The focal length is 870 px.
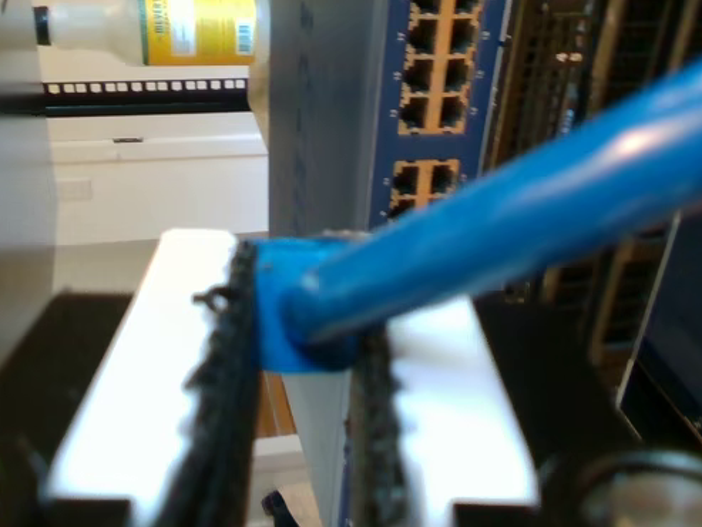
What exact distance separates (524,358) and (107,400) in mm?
38

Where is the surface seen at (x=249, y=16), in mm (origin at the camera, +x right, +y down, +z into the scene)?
(-111, -271, 951)

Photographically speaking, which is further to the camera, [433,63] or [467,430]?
[433,63]

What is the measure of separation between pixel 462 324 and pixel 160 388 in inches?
1.22

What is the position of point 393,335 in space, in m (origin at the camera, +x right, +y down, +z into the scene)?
(0.004, 0.007, 0.085)

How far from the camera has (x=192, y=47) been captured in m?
0.942

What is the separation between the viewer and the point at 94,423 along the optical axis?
0.070 metres

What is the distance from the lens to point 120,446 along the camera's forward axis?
2.66 inches

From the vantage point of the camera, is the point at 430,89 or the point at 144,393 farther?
the point at 430,89

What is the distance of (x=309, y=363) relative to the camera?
0.320 ft

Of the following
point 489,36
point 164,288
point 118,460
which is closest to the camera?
point 118,460

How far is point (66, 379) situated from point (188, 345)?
0.038 feet

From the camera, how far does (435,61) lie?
1.090 feet

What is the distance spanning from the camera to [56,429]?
0.228 feet

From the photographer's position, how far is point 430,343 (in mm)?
84

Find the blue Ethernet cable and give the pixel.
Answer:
(547, 197)

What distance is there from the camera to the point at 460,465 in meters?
0.067
